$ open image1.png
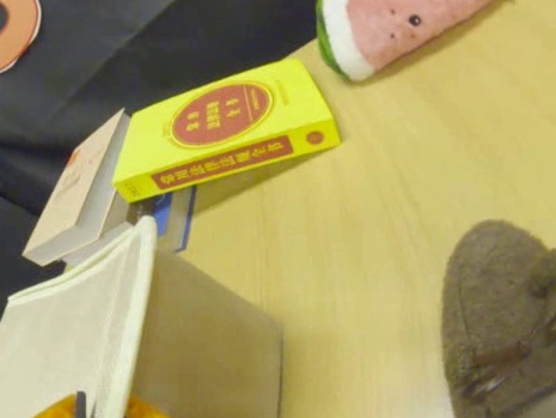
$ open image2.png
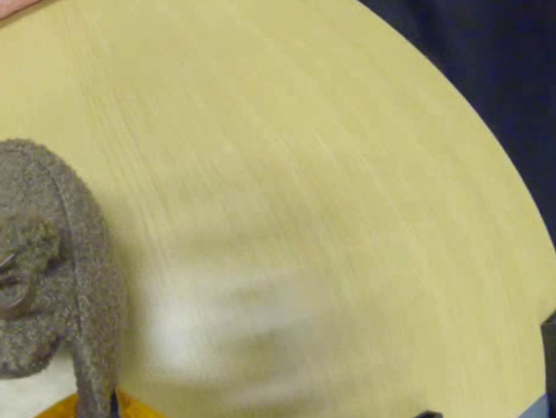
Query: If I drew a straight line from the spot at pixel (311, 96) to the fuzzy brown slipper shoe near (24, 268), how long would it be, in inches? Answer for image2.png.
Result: 10.4 in
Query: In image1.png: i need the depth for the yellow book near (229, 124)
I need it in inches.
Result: 17.1 in
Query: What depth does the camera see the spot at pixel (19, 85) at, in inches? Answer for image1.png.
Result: 27.1 in
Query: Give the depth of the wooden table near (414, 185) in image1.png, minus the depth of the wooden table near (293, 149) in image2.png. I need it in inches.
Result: 1.9 in
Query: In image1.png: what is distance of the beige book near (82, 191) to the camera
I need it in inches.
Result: 18.8 in
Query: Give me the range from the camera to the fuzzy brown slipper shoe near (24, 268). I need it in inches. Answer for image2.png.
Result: 4.5 in
